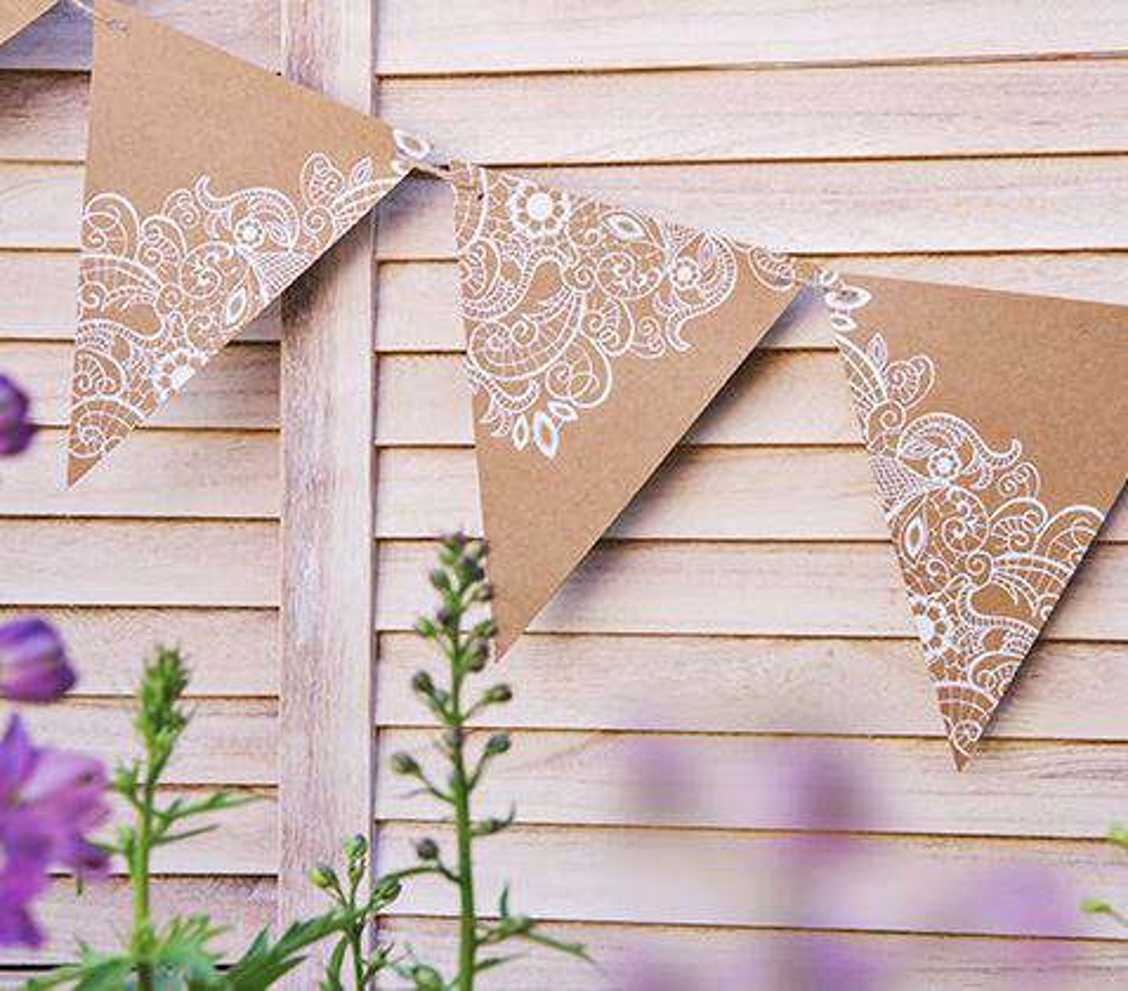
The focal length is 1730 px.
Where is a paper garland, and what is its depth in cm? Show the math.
Location: (591, 362)
Endpoints: (496, 654), (638, 215)
Size in pixels = sqrt((638 - 496)**2 + (654 - 215)**2) = 461 px
Physical size ~ 20.0 cm
Depth = focal length * physical size / size in pixels = 1730 * 20.0 / 461 = 75.1 cm
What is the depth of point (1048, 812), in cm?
77.5
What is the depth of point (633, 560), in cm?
79.3
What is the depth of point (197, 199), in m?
0.760
